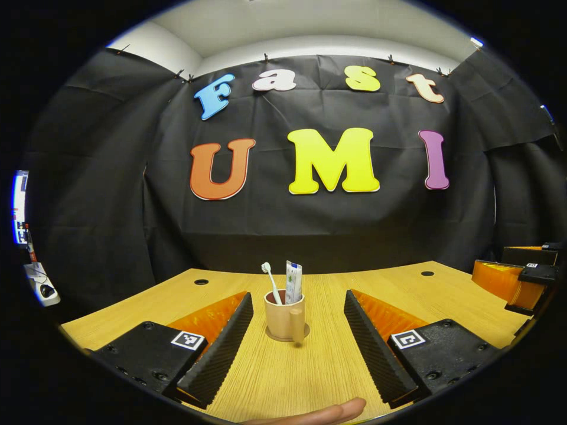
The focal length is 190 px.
Input: If I'm looking through this camera, how far away is the round brown coaster at (269, 334) (inches)? Answer in JSON.
Output: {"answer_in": 11.5}
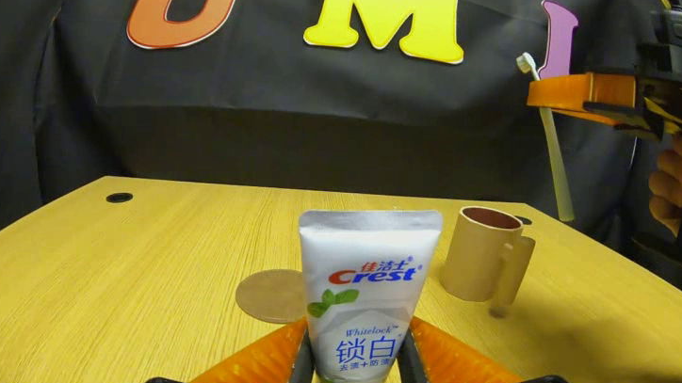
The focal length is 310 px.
Input: If I'm looking through this camera, how far away is the toothpaste at (363, 307) (inches)? Answer in JSON.
Output: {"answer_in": 3.6}
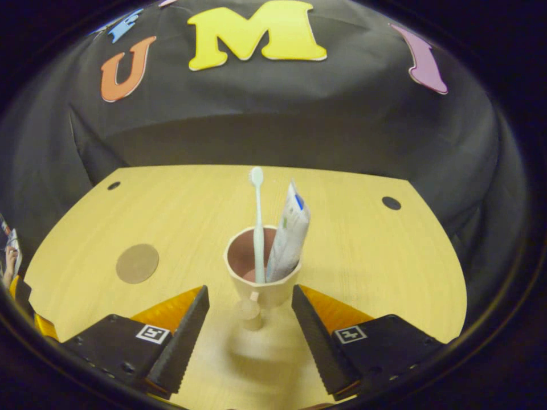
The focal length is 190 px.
Input: If I'm looking through this camera, how far away is the beige cup at (270, 291) (inches)? Answer in JSON.
Output: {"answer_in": 5.8}
